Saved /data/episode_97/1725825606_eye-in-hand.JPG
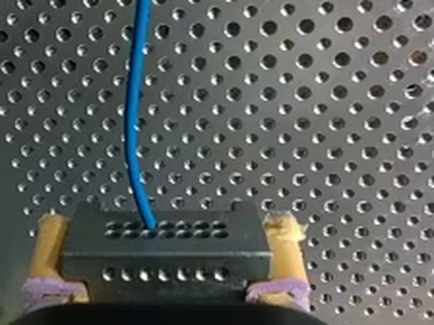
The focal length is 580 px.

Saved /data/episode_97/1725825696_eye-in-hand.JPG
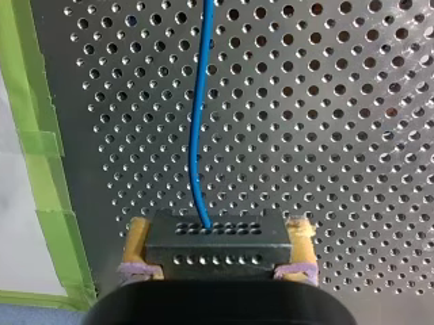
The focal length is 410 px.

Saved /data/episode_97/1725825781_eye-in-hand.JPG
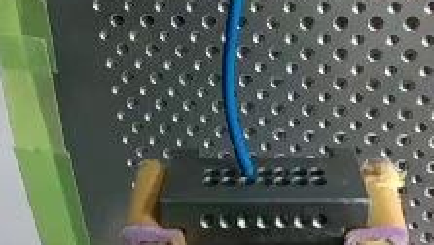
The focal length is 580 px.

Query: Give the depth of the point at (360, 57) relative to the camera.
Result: Around 0.344 m.
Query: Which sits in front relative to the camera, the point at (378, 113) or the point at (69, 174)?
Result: The point at (378, 113).
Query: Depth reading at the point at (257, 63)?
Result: Around 0.365 m.
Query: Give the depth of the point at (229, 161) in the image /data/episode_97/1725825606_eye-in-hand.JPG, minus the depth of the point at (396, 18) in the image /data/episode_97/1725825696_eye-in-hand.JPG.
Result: 0.089 m.
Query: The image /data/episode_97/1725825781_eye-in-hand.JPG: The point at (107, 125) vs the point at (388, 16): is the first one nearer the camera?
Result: No.
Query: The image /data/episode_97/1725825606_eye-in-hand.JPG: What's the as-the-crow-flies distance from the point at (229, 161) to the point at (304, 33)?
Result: Around 0.094 m.
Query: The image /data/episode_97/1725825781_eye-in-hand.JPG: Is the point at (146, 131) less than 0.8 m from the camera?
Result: Yes.
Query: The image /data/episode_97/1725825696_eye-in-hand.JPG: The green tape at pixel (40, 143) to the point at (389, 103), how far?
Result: Around 0.302 m.
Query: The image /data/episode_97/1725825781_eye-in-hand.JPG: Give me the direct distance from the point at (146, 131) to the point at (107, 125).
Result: Around 0.028 m.
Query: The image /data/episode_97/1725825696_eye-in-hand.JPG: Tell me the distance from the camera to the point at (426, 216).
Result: Around 0.368 m.
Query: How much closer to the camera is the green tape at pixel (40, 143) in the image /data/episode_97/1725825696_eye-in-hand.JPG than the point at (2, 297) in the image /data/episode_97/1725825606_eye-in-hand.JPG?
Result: 0.077 m.
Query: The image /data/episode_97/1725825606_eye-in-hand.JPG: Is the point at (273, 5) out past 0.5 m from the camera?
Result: No.
